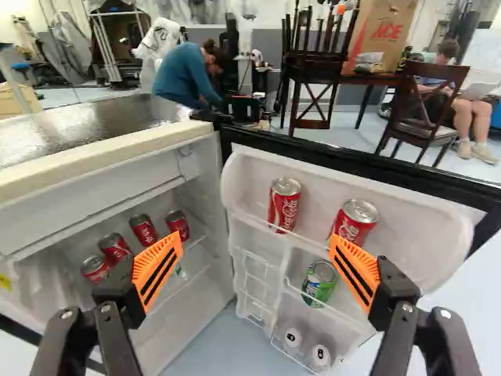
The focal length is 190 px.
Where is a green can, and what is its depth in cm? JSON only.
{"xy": [319, 282], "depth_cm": 38.5}
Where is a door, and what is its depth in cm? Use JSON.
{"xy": [427, 258], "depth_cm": 26.4}
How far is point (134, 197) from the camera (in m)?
0.422
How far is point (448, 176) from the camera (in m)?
0.222
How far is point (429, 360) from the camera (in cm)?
9.4
